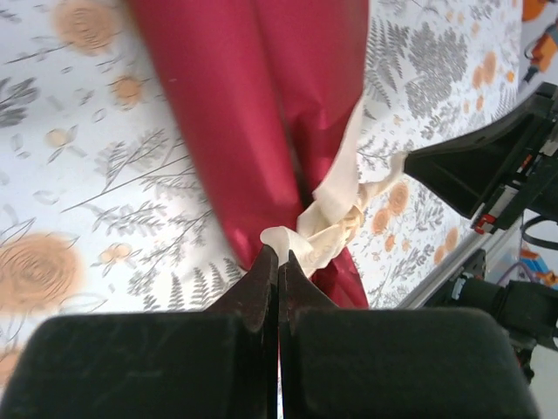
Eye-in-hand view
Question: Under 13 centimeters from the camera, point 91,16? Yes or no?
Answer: No.

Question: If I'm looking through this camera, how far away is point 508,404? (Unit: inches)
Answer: 1.1 inches.

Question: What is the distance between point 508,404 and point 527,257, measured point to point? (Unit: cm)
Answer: 93.1 centimeters.

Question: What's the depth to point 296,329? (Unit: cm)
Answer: 3.9 centimeters.

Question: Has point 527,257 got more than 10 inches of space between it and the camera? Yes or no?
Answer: Yes.

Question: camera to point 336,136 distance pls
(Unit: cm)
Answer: 23.6 centimeters.

